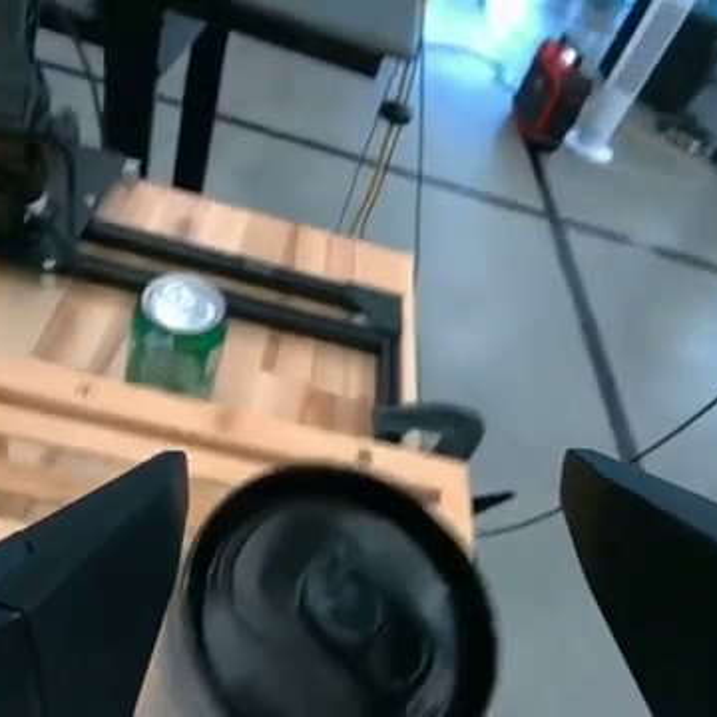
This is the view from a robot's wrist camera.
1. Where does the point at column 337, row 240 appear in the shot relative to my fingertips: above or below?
above
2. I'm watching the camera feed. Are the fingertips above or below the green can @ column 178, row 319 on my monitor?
below
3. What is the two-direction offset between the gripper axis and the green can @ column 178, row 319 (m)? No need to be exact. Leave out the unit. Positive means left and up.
(0.11, -0.07)
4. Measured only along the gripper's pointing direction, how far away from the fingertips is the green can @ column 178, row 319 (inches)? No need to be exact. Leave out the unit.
12
